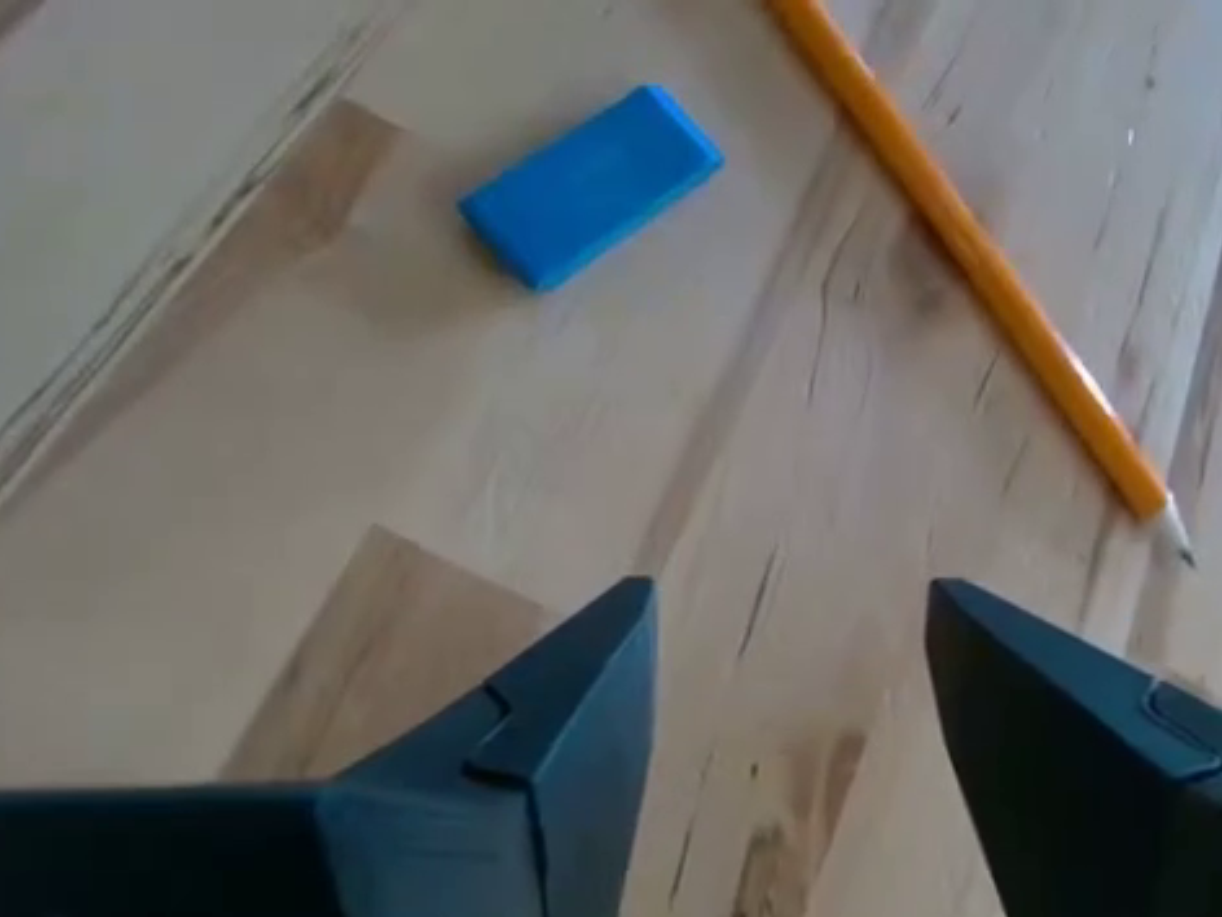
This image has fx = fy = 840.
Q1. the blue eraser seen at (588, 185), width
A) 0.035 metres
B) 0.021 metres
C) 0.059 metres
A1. B)

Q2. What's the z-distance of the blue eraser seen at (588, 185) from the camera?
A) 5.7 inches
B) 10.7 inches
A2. A)

